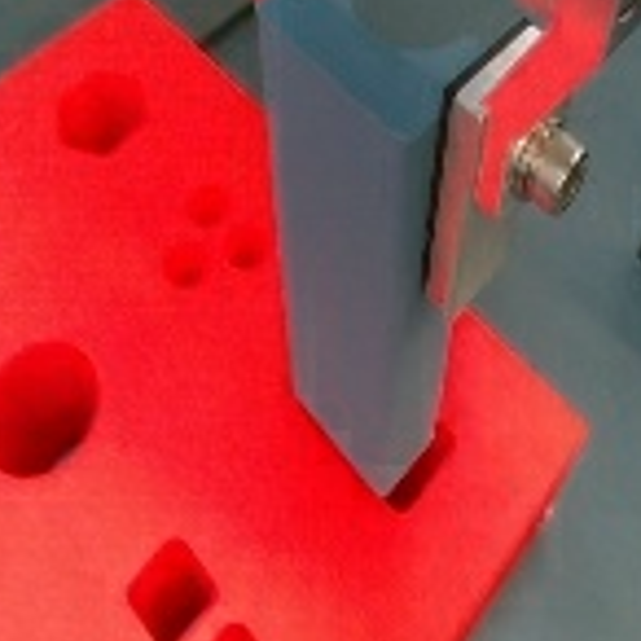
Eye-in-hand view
The spot at pixel (533, 252) has a depth from the camera of 29.4 centimetres.
The camera sees the spot at pixel (322, 581) at a depth of 18.4 centimetres.
The difference in camera distance, the spot at pixel (190, 160) minus the spot at pixel (362, 291), is 10.9 centimetres.
Between the spot at pixel (81, 586) and the spot at pixel (133, 147), the more distant from the lens is the spot at pixel (133, 147).
The distance from the camera to the spot at pixel (2, 283) comes out to 22.9 centimetres.
